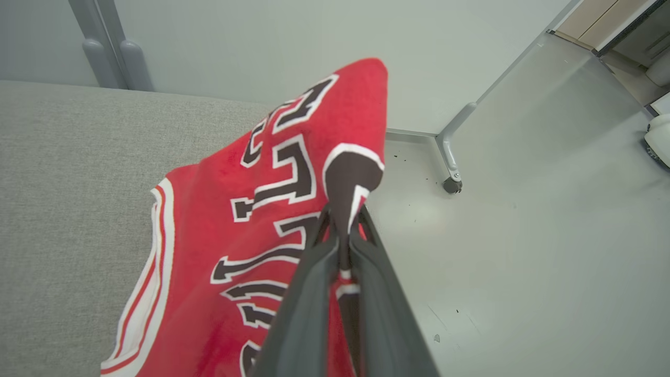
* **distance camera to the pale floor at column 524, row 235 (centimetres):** 98
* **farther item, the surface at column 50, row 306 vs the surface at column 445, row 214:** surface at column 445, row 214
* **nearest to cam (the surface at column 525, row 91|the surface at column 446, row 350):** surface at column 446, row 350
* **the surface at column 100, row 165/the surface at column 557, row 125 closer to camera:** surface at column 100, row 165
